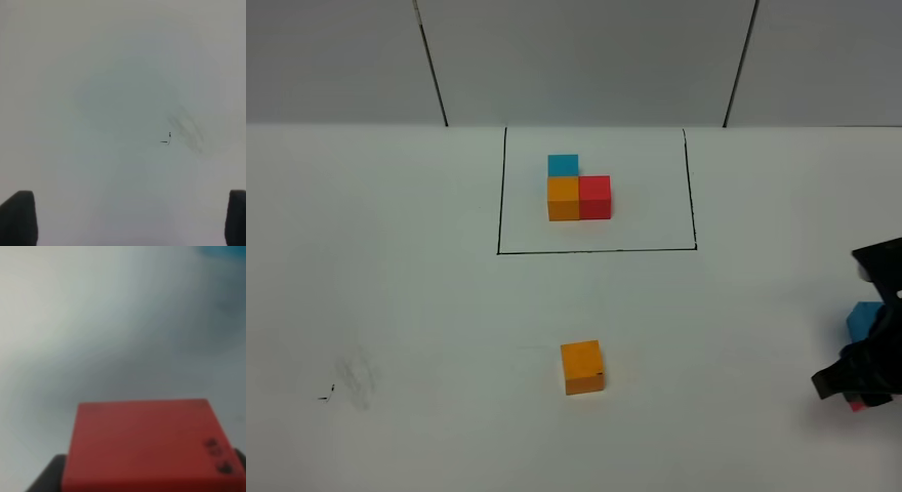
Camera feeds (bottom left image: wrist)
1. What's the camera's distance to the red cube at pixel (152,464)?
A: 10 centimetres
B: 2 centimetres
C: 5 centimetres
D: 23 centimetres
A
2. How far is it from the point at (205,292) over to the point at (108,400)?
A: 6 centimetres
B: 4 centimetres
A
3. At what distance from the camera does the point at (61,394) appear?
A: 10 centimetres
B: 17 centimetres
B
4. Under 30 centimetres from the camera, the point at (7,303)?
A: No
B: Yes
B
